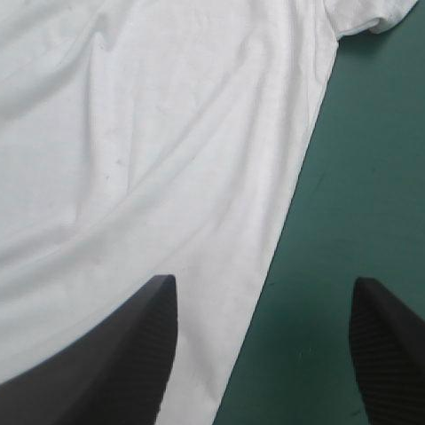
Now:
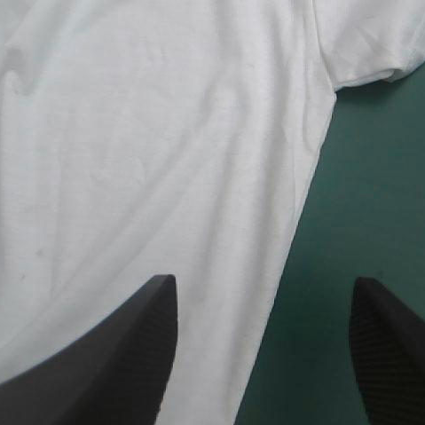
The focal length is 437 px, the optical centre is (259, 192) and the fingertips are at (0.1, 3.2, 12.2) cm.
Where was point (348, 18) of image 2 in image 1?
out of view
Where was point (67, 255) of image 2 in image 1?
[139, 162]
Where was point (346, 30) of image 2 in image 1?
out of view
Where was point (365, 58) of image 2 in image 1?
[357, 12]
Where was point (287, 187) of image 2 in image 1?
[303, 107]
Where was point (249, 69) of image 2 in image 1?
[273, 27]
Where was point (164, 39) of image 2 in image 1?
[209, 9]
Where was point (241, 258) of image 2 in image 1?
[269, 160]
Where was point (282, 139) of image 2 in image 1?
[298, 73]
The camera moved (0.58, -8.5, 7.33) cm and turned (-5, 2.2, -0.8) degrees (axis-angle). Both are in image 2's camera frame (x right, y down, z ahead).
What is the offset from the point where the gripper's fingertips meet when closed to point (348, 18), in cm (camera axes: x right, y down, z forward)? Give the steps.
Same point in image 1: out of view, so can't triangulate
Depth ≈ 25.1 cm
Right of the camera = (x - centre x) * depth / focal length = (348 - 259) * 25.1 / 437 = 5.1 cm
Down from the camera = (y - centre y) * depth / focal length = (18 - 192) * 25.1 / 437 = -10.0 cm
Offset = (right, down, depth) - fingertips = (5.1, -10.0, 25.1) - (0.1, 3.2, 12.2) = (5.0, -13.2, 12.9) cm
Is that point where the fingertips would close? no
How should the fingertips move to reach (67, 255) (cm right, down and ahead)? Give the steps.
Same point in image 1: (139, 162)
Lens distortion: small
Without the rotation = (139, 162) rotated by (5, -2.2, 0.8) degrees = (120, 121)
Disparity in y = 121 - 255 = -134 px
Pixels from centre = 121 - 192 = -71 px
Depth = (focal length * move down - pixels from centre * move ahead) / disparity = (437 * (-8.5) - (-71) * 7.33) / (-134) = (-3714.5 - (-520.43)) / (-134) = -3194.07 / (-134) = 23.8 cm
Right of the camera ≈ -10.3 cm
Down from the camera ≈ 3.4 cm
Offset = (right, down, depth) - fingertips = (-10.3, 3.4, 23.8) - (0.1, 3.2, 12.2) = (-10.4, 0.2, 11.6) cm
Is that point where the fingertips would close? no
